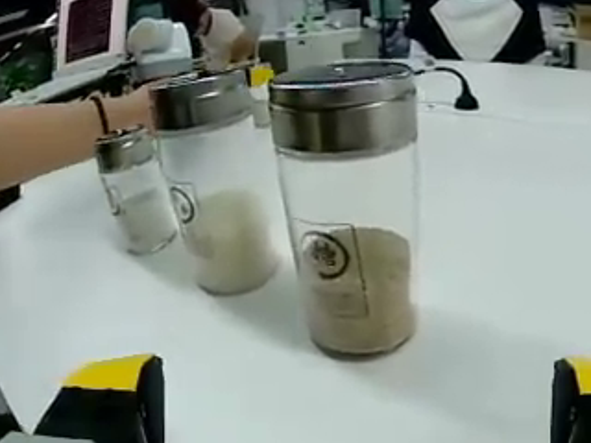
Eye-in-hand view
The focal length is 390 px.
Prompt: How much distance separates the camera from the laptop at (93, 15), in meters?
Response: 0.718 m.

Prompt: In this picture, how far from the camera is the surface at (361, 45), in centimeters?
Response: 372.8 cm.

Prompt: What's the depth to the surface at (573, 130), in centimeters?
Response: 38.4 cm.

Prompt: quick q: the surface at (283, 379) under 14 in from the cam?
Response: Yes.

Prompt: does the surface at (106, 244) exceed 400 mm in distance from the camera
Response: No.

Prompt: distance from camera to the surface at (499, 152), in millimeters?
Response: 351 mm.

